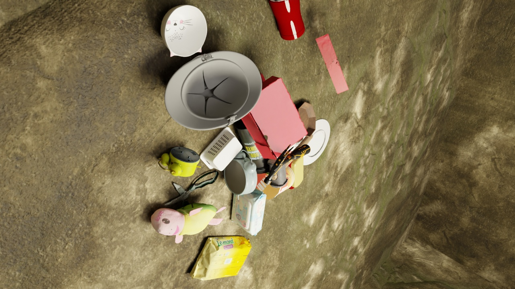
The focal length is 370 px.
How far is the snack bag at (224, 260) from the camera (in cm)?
136.6
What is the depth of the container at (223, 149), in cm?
112.8
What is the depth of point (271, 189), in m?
1.282
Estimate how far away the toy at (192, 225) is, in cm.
110.9
